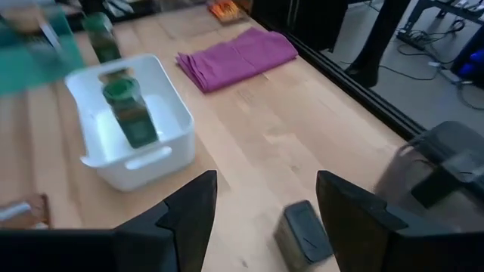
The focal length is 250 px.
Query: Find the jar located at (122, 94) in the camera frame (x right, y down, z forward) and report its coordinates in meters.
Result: [-0.149, -0.054, 0.302]
